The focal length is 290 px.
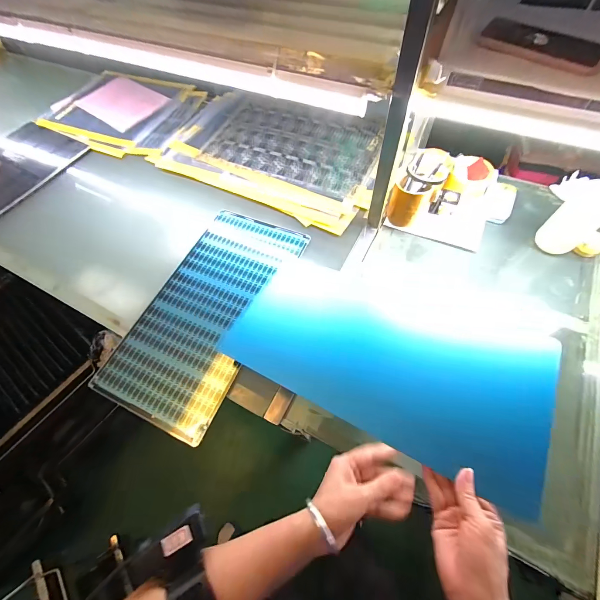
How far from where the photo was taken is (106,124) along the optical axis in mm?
1014

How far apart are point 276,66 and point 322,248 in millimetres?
347

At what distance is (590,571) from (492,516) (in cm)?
23.2

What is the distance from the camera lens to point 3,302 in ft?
3.216

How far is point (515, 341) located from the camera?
426 millimetres

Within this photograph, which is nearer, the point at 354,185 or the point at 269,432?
the point at 354,185

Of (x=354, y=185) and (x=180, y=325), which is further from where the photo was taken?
(x=354, y=185)

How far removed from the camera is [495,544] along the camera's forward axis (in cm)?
29.6

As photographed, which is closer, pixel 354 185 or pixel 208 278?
pixel 208 278

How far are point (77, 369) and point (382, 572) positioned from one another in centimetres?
99.5

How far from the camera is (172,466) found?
3.970 ft

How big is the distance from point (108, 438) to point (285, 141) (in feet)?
4.205

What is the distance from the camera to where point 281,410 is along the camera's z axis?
0.517 meters

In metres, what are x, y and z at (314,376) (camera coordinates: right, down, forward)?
(0.030, 0.164, 0.613)

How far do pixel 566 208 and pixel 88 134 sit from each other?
1.383m

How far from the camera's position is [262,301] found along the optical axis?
0.620m

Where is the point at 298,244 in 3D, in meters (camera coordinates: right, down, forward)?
(-0.005, -0.133, 0.688)

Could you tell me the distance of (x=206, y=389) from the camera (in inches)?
21.28

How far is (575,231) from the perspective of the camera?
599 mm

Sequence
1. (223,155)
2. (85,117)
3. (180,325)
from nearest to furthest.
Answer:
(180,325)
(223,155)
(85,117)

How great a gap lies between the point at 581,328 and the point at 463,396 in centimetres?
31.3

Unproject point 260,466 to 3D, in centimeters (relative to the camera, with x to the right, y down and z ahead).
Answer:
(-16.9, 70.4, 121.7)

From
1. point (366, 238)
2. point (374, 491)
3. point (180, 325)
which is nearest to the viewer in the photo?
point (374, 491)
